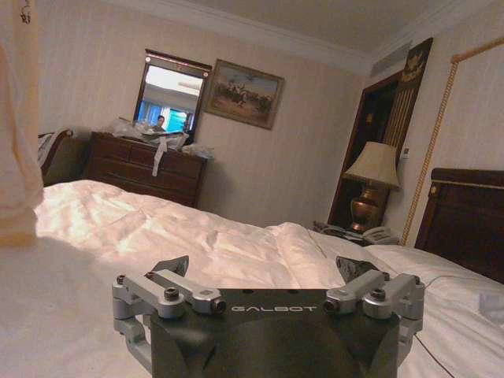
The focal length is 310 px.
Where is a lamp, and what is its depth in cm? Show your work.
Pixel: (373, 168)
Endpoints: (350, 208), (395, 147)
Span in the image = sqrt((395 - 350)^2 + (208 - 147)^2) = 76 px
Physical span ≈ 59.4 cm
Depth = focal length * physical span / span in the image = 310 * 59.4 / 76 = 242.3 cm
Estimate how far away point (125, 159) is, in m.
3.107
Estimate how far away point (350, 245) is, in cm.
155.0
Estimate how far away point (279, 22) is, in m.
3.395
